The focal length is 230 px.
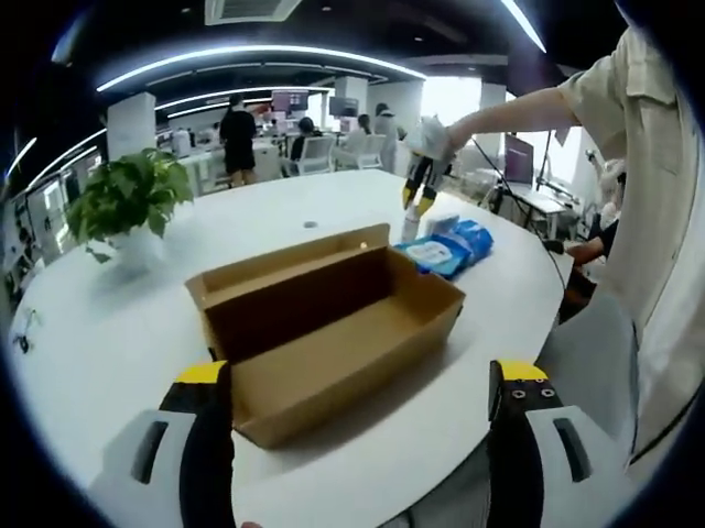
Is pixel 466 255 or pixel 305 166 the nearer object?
pixel 466 255

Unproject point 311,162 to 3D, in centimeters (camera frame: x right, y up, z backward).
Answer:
(-61.2, 121.9, -262.1)

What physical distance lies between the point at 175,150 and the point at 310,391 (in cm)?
570.9

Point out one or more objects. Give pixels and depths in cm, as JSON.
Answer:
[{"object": "shoe box", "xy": [331, 325], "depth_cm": 33.7}]

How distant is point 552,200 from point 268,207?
130.4cm

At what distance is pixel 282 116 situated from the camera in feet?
9.630

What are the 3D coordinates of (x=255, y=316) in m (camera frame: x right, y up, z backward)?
(-0.136, -0.070, -0.271)

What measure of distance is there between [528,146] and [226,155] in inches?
111.76

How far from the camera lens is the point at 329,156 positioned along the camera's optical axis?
277.5 cm

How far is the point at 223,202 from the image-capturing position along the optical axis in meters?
0.770

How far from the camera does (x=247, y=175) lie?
8.008 feet

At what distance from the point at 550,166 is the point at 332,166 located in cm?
271.7

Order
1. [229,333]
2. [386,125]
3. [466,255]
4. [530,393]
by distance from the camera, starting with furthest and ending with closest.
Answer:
[386,125] > [466,255] > [229,333] > [530,393]

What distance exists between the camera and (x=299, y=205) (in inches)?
29.57

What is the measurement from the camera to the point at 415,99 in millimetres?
4763

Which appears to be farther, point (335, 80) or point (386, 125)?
point (335, 80)

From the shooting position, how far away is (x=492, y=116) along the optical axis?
0.321 metres

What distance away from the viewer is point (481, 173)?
2.252 meters
